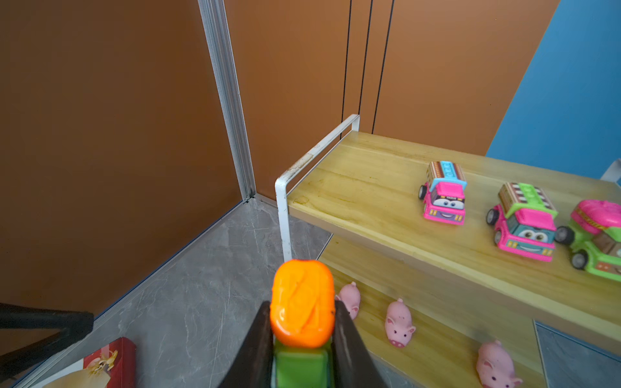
[request] Give the depth of the spot at column 435, row 336 relative to the camera. Report lengths in cm. Answer in JSON.
[reply] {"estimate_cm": 27.6}
[request] Give the 3D distance separating the spot at column 364, row 87 and the spot at column 274, row 296. Report lengths in cm. Answer in JSON.
[reply] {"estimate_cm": 44.8}
[request] How far does the spot at column 274, row 296 lie from the point of view of this shot? Report lengths in cm. Answer in JSON.
[reply] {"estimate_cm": 7.5}
